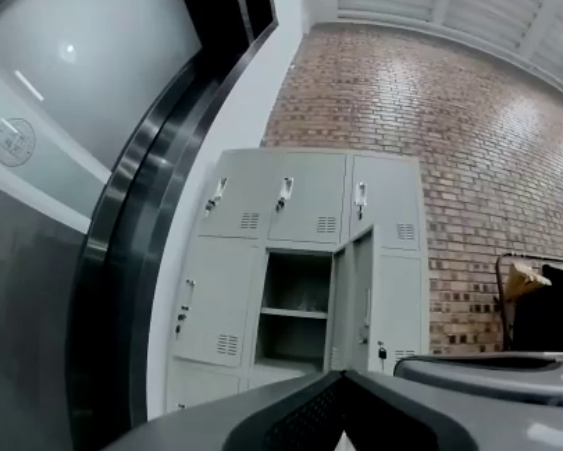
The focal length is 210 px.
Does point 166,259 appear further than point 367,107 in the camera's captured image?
No

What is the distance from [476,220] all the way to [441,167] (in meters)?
0.458

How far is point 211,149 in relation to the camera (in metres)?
1.010

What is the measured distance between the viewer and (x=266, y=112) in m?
1.639

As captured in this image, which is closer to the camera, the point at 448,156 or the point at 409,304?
the point at 409,304

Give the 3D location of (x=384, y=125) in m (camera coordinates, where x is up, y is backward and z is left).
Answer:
(0.814, -1.491, -0.749)

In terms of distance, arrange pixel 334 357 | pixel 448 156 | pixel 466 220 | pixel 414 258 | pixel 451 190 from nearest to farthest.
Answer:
pixel 334 357 → pixel 414 258 → pixel 466 220 → pixel 451 190 → pixel 448 156

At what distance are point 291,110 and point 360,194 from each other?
50.82 inches

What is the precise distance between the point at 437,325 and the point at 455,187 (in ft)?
3.153

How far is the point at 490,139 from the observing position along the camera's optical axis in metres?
1.293

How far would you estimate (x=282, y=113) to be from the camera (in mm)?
1736

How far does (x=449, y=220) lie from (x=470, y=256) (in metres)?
0.266

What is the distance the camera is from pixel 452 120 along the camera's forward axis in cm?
144.1

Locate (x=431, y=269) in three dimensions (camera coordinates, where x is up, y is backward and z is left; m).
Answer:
(-0.215, -0.948, -0.824)

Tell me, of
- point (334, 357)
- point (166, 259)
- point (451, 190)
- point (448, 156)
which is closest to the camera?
point (334, 357)

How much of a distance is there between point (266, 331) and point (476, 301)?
1158 millimetres

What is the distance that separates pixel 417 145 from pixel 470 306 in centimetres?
120.6

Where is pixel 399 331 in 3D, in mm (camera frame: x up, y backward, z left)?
(-326, -522, -360)

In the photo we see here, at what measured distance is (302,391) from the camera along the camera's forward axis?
7.1cm

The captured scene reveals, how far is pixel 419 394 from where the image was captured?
5.2 centimetres

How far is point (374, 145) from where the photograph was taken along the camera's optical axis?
4.632 feet

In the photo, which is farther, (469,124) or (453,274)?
(469,124)

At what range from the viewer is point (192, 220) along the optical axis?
89.2 centimetres
